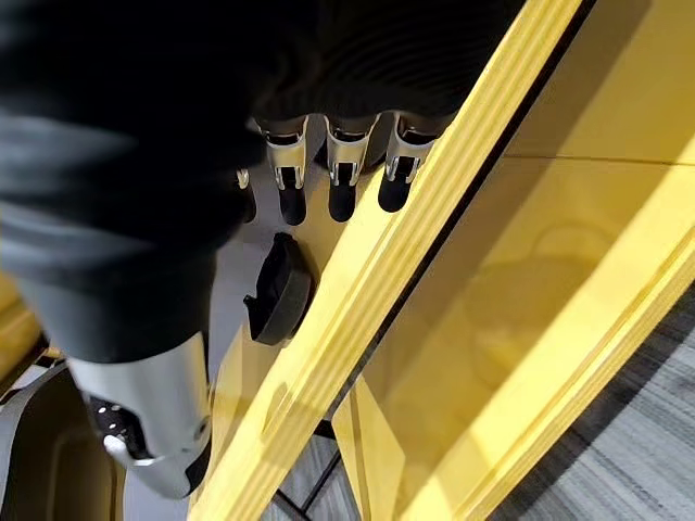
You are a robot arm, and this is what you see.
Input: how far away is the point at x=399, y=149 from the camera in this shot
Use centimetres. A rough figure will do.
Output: 13
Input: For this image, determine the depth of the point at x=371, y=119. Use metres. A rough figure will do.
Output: 0.12
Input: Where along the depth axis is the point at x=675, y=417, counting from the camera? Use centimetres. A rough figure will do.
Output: 43
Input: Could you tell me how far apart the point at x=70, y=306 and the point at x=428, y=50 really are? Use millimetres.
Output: 80
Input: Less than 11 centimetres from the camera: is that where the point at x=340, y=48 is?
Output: yes
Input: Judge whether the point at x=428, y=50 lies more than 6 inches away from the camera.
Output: no
